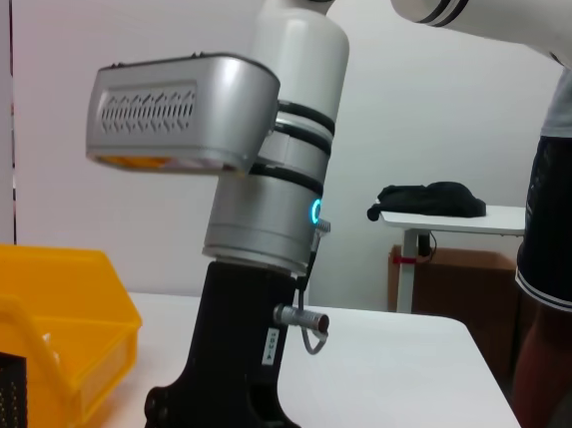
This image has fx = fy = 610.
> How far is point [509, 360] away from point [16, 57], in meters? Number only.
2.3
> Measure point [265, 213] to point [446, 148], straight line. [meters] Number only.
2.5
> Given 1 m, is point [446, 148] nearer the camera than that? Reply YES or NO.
NO.
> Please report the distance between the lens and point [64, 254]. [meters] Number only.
0.5
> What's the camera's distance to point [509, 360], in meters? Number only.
2.5
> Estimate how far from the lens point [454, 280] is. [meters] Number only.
2.5
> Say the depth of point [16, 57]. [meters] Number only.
0.8
